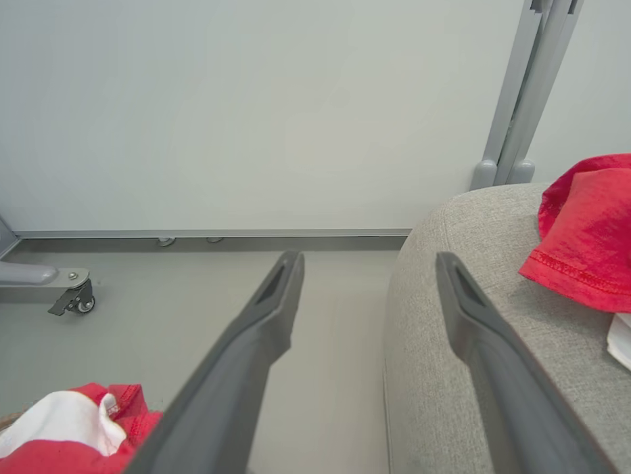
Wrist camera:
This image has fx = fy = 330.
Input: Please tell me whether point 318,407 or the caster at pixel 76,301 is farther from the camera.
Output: The farther one is the caster at pixel 76,301.
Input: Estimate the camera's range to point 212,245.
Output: Roughly 786 mm.
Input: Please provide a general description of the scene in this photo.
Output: The view looks past two grey gripper fingers toward a plain white panel standing above a light grey floor. A beige-grey upholstered piece occupies the right side, with red and white fabric resting on it. More red and white fabric appears at the lower left, and a small wheel on a metal foot is visible near the left edge.
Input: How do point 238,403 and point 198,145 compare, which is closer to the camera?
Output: Point 238,403 is the nearer one.
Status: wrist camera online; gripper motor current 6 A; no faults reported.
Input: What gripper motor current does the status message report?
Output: The reported gripper motor current is 6 A.
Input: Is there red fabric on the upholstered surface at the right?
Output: Yes, red fabric is resting on the upholstered surface.
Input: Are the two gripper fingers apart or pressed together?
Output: The two gripper fingers are apart.
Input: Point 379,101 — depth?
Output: Point 379,101 sits about 507 mm away.
